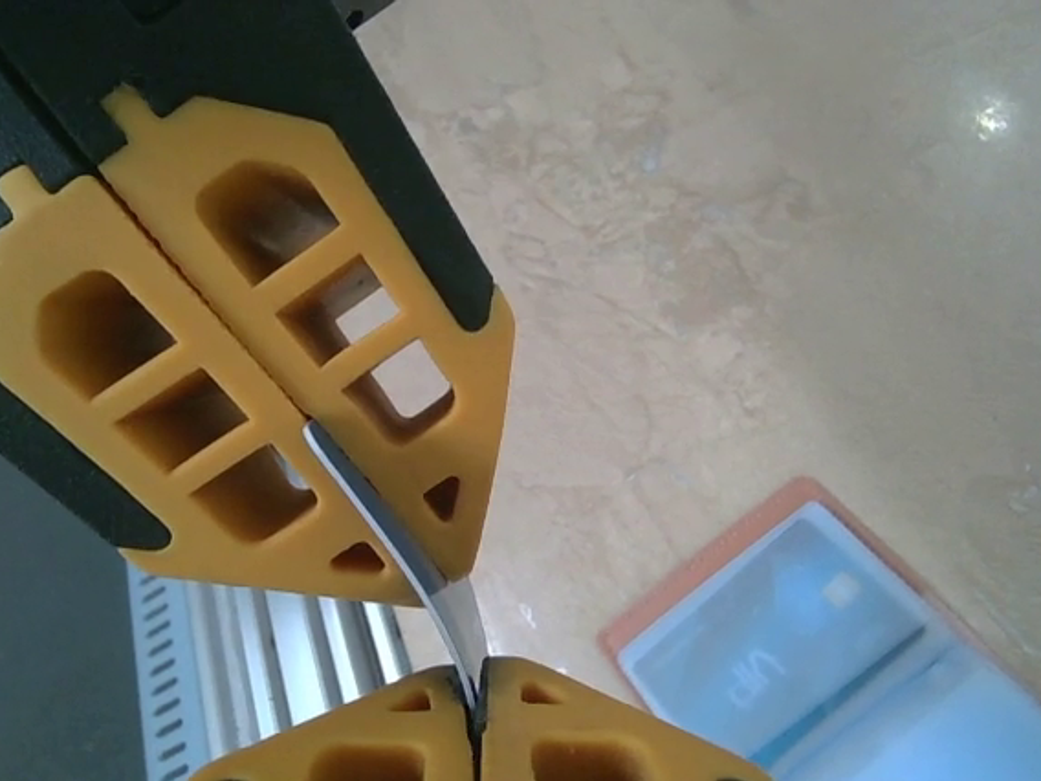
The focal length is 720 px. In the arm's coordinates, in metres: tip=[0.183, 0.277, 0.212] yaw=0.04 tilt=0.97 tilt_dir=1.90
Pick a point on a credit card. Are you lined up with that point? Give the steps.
Credit card: pixel (369, 499)
Going straight down, the gripper lands at: (699, 747)
Offset right in the image ≈ -0.002 m
Offset up in the image ≈ 0.018 m
Image right, in the arm's axes = (cos(yaw), sin(yaw)) = (cos(0.04), sin(0.04)) = (0.999, 0.040)
Image up, in the arm's axes = (-sin(yaw), cos(yaw)) = (-0.040, 0.999)
Move = offset right × image right + offset up × image up = -0.002 × (0.999, 0.040) + 0.018 × (-0.040, 0.999) = (-0.003, 0.018) m
New position = tip + move = (0.183, 0.277) + (-0.003, 0.018) = (0.180, 0.295) m
Length of the move = √((-0.003)² + 0.018²) = 0.018 m
Lined up (within 0.02 m)? 0.018 < 0.02, so yes
